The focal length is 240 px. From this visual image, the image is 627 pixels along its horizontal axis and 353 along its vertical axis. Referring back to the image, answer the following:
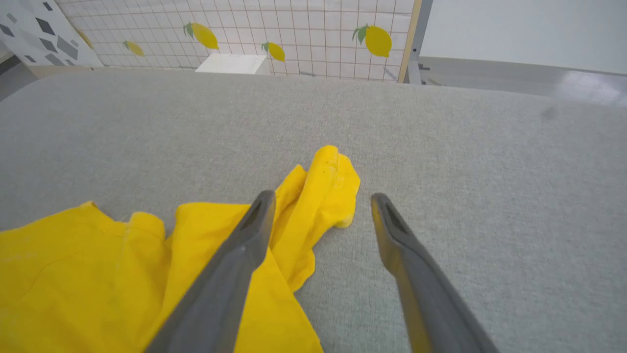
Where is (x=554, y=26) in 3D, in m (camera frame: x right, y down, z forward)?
(0.775, -0.481, 0.737)

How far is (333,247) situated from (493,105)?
264mm

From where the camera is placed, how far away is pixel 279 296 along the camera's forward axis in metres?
0.15

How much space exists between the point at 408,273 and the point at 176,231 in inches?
6.37

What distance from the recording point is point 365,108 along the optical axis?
0.29m

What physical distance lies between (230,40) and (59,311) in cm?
88.1

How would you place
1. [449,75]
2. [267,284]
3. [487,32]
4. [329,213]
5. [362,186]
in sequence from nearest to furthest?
[267,284], [329,213], [362,186], [487,32], [449,75]

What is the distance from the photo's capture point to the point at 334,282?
16.4cm

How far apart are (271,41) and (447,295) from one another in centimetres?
89.5

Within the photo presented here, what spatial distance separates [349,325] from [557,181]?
0.22 meters

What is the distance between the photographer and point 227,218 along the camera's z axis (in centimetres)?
18.0

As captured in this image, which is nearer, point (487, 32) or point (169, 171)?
point (169, 171)

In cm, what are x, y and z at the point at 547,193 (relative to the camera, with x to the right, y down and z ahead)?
(20.0, 1.6, 20.2)

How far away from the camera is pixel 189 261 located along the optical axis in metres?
0.15

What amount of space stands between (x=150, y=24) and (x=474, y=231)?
112.0 centimetres

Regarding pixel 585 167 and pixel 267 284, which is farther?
pixel 585 167

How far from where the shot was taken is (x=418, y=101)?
0.29 meters

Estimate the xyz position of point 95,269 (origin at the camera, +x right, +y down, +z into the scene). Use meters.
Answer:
(-0.162, 0.070, 0.172)

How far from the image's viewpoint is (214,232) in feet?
0.56

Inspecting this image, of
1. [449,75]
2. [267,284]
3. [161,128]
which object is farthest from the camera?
[449,75]

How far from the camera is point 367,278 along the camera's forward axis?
164 mm

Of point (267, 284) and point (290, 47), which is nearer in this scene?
point (267, 284)

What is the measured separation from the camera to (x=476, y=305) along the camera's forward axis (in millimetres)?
150
